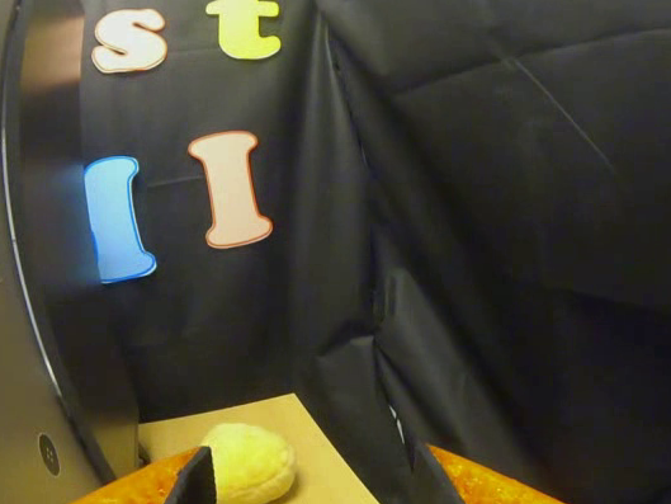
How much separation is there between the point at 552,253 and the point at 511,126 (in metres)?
0.219

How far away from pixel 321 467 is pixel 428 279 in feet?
1.650

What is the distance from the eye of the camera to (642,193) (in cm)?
38.8

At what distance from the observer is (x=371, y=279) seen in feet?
3.298

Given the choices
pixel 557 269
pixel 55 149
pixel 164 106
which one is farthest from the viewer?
pixel 164 106

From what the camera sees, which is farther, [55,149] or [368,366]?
[368,366]

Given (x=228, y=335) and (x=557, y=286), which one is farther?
(x=228, y=335)

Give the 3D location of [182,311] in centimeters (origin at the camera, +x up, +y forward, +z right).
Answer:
(-14.8, 85.4, -34.4)

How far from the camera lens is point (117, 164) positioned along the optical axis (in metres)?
0.739

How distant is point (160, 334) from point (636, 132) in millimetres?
958

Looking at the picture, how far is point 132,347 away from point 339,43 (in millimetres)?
981

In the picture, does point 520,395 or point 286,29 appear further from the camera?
point 286,29

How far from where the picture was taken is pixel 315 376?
100.9cm

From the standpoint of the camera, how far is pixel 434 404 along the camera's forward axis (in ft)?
2.811

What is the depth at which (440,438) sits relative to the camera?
0.839 metres

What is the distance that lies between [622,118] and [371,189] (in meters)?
0.653

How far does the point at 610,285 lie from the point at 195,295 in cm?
80.6

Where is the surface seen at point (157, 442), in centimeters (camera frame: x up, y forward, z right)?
(-44.7, 70.3, -37.0)

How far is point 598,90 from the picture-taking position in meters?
0.398

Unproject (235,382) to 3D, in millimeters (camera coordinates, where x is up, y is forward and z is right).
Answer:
(-360, 921, -243)

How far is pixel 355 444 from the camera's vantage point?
0.963m

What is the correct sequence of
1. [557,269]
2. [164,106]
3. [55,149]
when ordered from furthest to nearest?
1. [164,106]
2. [557,269]
3. [55,149]

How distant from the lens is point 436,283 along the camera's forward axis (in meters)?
0.851
